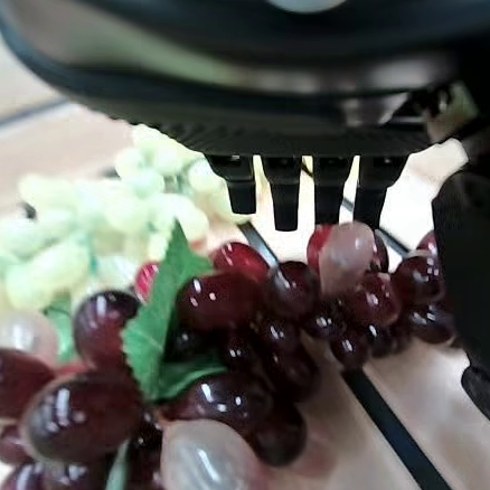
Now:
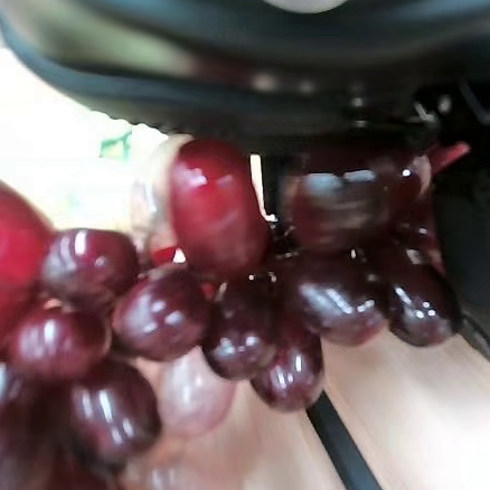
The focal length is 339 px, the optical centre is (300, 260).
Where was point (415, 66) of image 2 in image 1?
on the gripper
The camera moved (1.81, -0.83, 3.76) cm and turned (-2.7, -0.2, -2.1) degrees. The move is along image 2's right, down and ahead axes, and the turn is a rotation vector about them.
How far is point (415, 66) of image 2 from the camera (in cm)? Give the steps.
In image 1: it moves with the camera, so can't triangulate
Depth ≈ 4.7 cm
